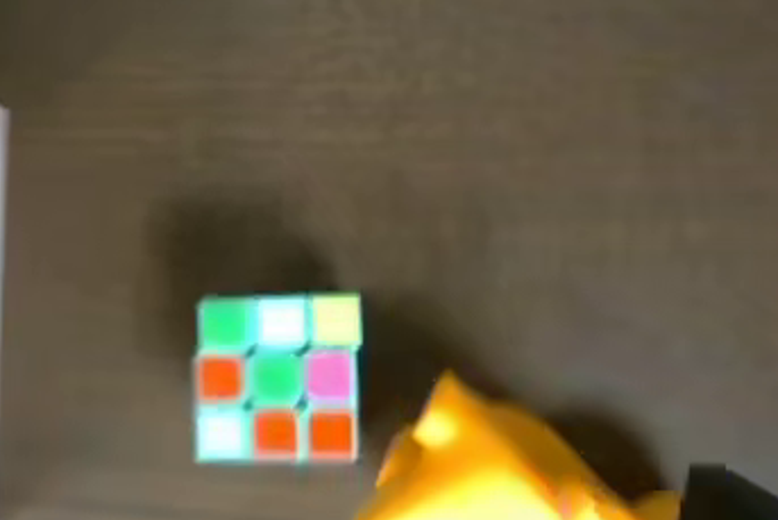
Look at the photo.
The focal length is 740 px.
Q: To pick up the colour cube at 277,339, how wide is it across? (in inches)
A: 2.1
